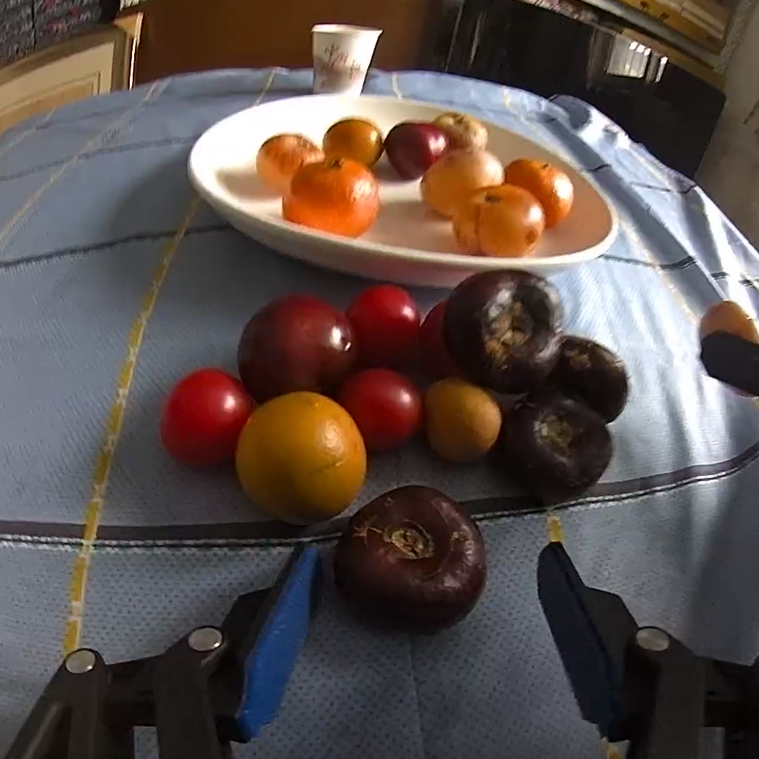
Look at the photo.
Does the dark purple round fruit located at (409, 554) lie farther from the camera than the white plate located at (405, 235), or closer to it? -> Closer.
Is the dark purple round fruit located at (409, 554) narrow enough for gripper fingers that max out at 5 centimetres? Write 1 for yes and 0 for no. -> 1
